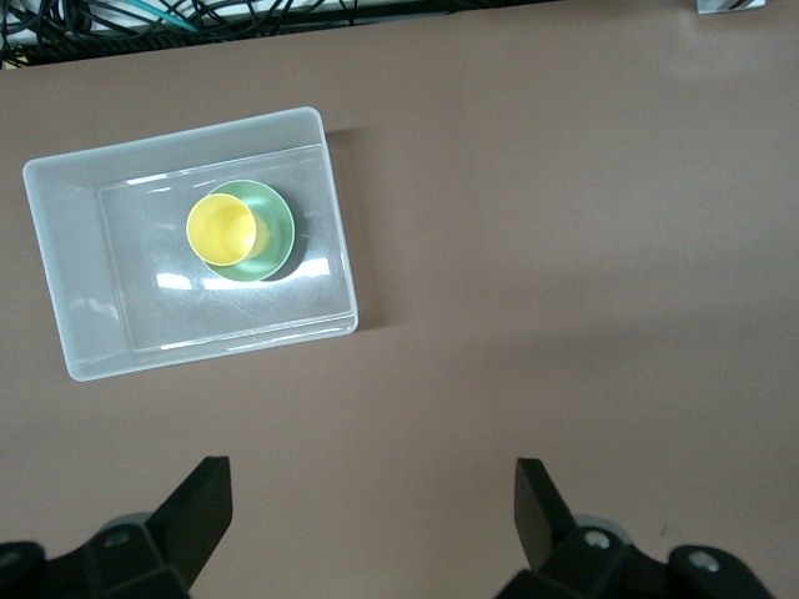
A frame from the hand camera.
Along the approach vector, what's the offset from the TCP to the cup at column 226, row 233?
About 39.0 centimetres

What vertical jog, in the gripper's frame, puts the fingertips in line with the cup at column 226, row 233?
10.8 centimetres up

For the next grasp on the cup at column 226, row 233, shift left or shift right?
Left

